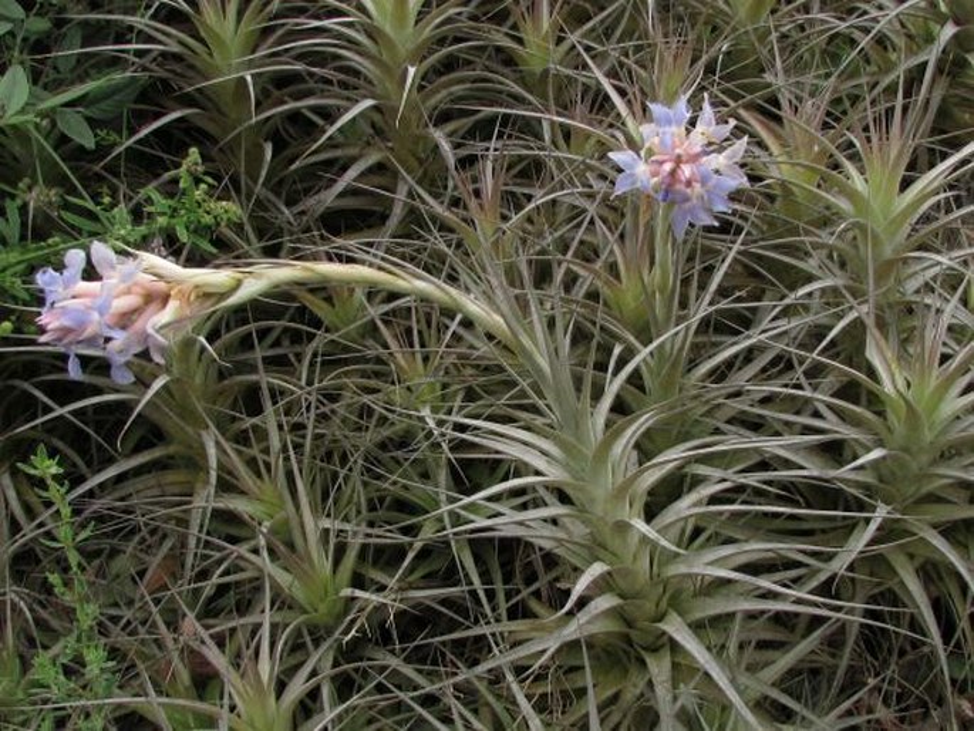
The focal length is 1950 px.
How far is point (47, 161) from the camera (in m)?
0.979
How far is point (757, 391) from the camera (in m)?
0.810
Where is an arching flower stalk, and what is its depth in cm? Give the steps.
Position in the image: (189, 293)
Opposite edges: (44, 306), (496, 315)
Span in the image = sqrt((496 - 44)^2 + (315 - 306)^2) = 452 px
Actual span ≈ 15.5 cm
Depth = focal length * actual span / span in the image = 1950 * 15.5 / 452 = 66.9 cm
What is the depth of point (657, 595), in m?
0.750
